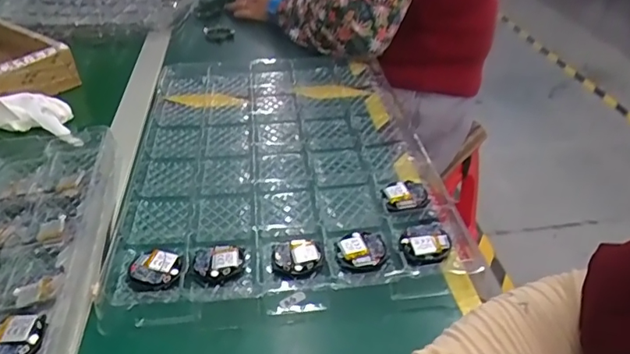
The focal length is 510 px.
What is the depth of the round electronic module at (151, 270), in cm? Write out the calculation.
Edges: (128, 269), (181, 269)
Physical size ≈ 4.3 cm
Size in the image = 181 - 128 = 53 px
Depth = focal length · physical size / size in the image = 510 · 4.3 / 53 = 41.4 cm
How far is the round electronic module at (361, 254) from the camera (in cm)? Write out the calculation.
Edges: (336, 251), (386, 251)
Physical size ≈ 4.3 cm
Size in the image = 386 - 336 = 50 px
Depth = focal length · physical size / size in the image = 510 · 4.3 / 50 = 43.9 cm
